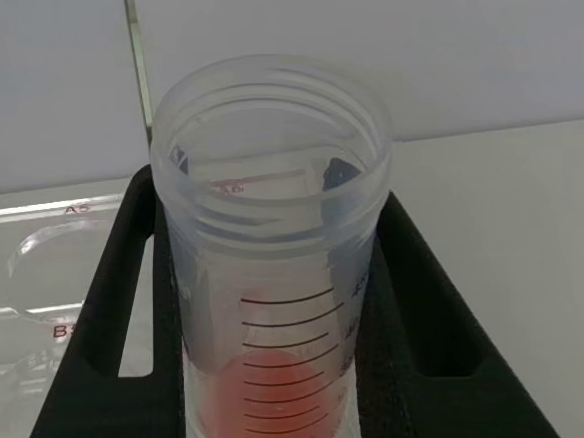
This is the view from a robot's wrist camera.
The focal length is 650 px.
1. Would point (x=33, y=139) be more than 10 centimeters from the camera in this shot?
Yes.
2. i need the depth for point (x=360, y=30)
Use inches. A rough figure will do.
Looks like 10 inches.
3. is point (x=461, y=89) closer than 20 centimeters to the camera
No.
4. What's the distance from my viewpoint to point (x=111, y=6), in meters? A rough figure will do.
0.23 meters from the camera.
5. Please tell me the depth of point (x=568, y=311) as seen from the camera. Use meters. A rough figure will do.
0.24 meters, roughly.
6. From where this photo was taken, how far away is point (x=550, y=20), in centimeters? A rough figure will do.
It's roughly 28 centimeters from the lens.
